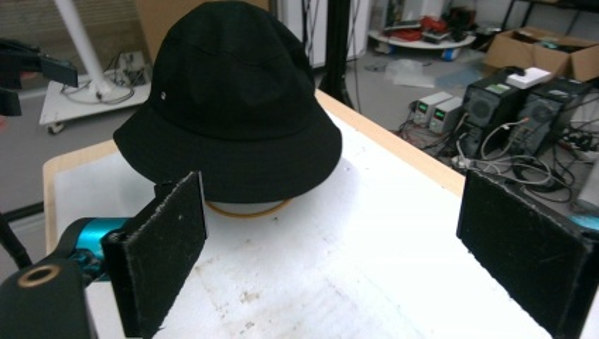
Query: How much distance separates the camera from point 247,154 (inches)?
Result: Roughly 13 inches
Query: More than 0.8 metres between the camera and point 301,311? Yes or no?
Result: No
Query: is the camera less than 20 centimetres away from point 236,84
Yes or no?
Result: No
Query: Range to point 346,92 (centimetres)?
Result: Roughly 159 centimetres
